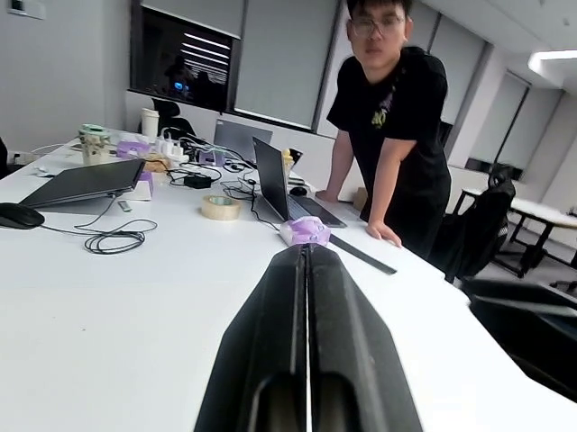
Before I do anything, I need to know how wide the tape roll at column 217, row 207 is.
approximately 10.6 centimeters
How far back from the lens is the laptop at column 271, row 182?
approximately 93.9 centimeters
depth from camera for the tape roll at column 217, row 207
approximately 77.6 centimeters
